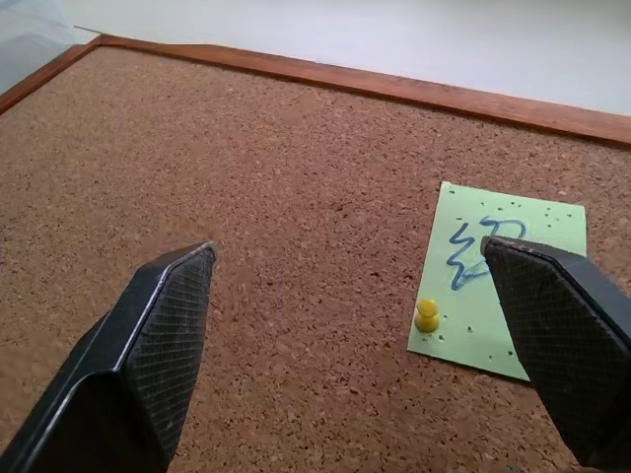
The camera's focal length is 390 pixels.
Euclidean distance the note located at <475, 307> to the yellow pin located at <427, 314>:
2.1 cm
point <534, 328> / point <102, 229> distance:
17.4 cm
3D distance between point <520, 395> and point <259, 376>:
7.9 cm
point <571, 443> → point <375, 103> length:
17.1 cm
farther of point <102, 229> and the note located at <475, 307>:
point <102, 229>
more distant: point <534, 328> or the yellow pin located at <427, 314>:
the yellow pin located at <427, 314>
point <375, 103> or point <520, 395> in front:
point <520, 395>
nearer item, point <81, 328> vs point <571, 443>:
point <571, 443>
